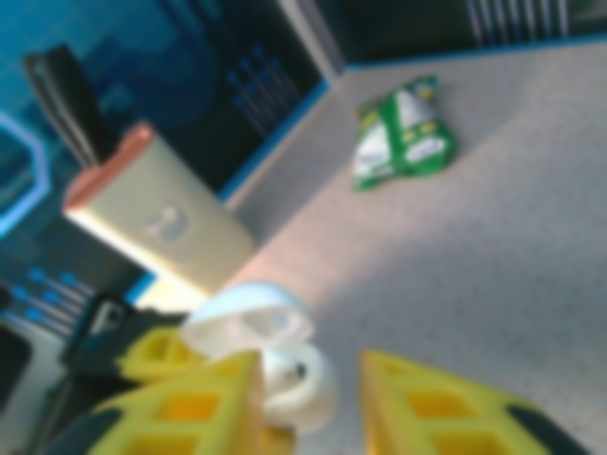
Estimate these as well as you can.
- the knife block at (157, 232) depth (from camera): 0.430 metres
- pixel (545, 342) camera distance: 0.256 metres
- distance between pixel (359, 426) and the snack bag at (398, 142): 0.311 metres
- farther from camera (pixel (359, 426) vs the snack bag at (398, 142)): the snack bag at (398, 142)
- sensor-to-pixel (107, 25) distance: 0.552 metres
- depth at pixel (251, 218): 0.577 metres
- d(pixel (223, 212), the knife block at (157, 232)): 0.086 metres
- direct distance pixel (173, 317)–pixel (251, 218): 0.434 metres
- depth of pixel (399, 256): 0.372 metres
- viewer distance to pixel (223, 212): 0.476 metres
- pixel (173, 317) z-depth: 0.147 metres
